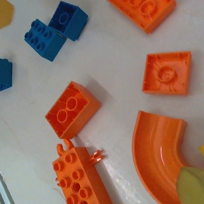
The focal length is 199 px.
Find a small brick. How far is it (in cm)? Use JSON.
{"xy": [72, 108], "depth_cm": 19.2}
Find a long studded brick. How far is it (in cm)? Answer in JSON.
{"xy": [90, 191], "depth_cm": 16.5}
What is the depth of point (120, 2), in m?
0.19
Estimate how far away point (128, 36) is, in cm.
18.8
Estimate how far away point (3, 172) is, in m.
0.27
